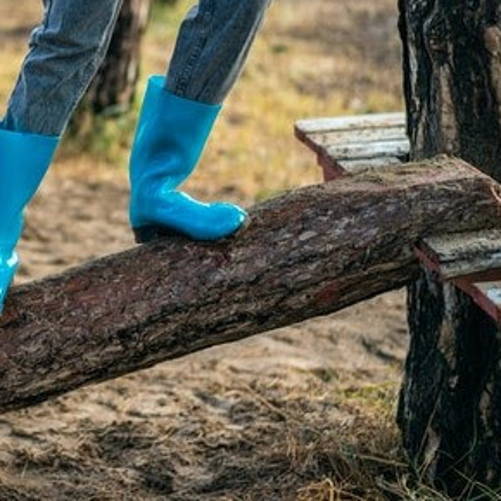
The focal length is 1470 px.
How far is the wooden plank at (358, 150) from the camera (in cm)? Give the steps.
Endpoints: (295, 135), (404, 117)
Physical size ≈ 31.0 cm
Size in the image = √((404 - 295)² + (135 - 117)²) = 110 px
Depth = focal length × physical size / size in the image = 1470 × 31.0 / 110 = 414.3 cm
